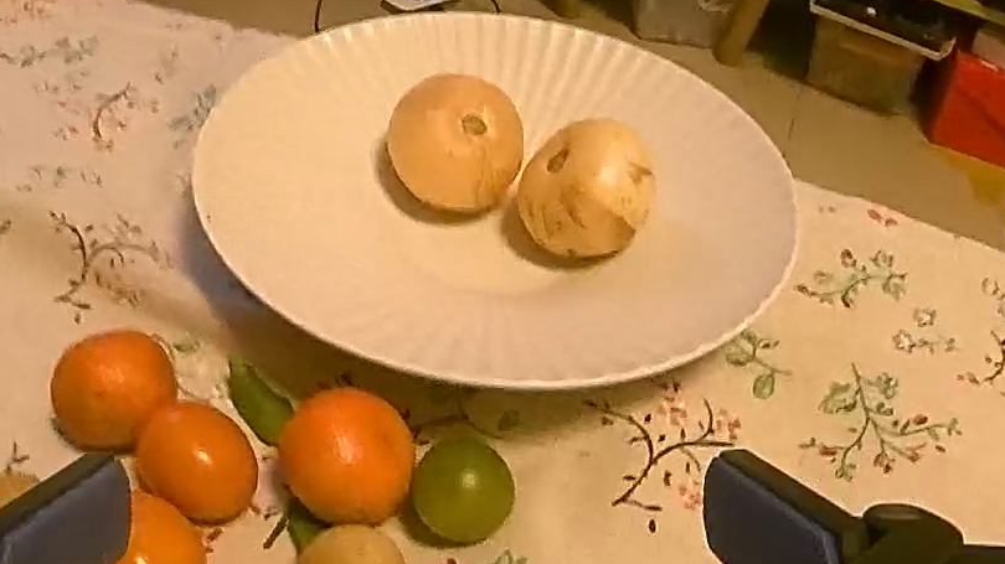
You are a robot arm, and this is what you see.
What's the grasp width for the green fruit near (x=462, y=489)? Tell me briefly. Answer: Around 27 millimetres, I'd say.
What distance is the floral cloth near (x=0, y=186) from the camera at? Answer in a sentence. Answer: It's 332 millimetres away.
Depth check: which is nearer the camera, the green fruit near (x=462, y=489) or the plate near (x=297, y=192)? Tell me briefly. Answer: the green fruit
